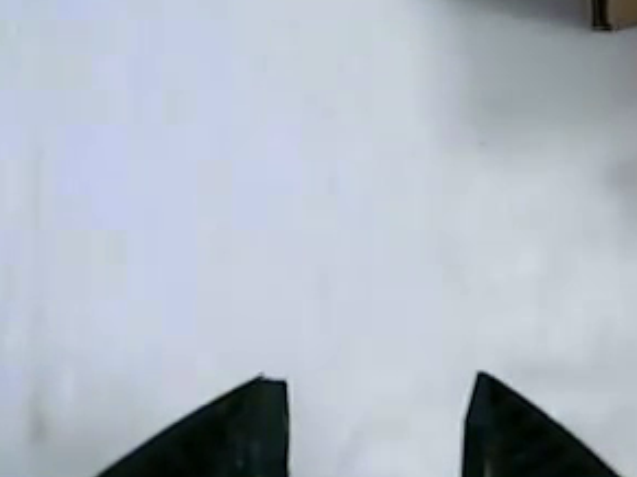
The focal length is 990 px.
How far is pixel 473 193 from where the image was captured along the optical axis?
20.0 centimetres

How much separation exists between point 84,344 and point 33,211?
0.04 metres

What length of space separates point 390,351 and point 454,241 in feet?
0.08

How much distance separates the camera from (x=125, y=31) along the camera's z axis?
9.55 inches

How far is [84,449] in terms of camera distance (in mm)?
197

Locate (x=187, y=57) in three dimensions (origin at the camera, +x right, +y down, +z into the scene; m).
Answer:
(-0.031, -0.042, 0.234)

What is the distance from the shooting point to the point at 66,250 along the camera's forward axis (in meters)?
0.22

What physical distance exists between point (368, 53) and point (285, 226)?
0.04m

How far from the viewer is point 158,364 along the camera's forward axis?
0.20 metres

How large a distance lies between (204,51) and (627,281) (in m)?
0.11

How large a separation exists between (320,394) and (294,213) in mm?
41

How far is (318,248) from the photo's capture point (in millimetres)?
203

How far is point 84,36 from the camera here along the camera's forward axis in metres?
0.24

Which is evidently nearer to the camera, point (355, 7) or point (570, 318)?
point (570, 318)

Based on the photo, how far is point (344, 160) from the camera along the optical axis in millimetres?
211

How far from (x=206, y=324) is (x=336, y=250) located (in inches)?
1.20

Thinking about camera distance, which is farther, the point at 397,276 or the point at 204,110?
the point at 204,110

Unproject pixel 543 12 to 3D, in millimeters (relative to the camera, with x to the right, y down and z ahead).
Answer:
(49, -49, 214)

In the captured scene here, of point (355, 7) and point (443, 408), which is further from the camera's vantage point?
point (355, 7)

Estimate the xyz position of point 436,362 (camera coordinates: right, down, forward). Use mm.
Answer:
(22, 23, 186)

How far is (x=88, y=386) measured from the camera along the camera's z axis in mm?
203
